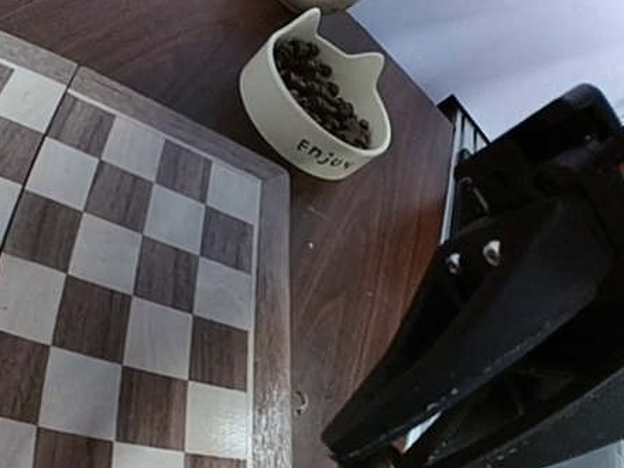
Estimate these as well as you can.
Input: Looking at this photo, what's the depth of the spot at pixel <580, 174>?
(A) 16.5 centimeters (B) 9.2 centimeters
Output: (B) 9.2 centimeters
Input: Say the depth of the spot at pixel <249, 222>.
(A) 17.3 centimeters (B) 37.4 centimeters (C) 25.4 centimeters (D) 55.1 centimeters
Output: (C) 25.4 centimeters
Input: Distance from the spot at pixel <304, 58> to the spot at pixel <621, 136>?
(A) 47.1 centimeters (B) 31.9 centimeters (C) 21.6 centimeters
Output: (B) 31.9 centimeters
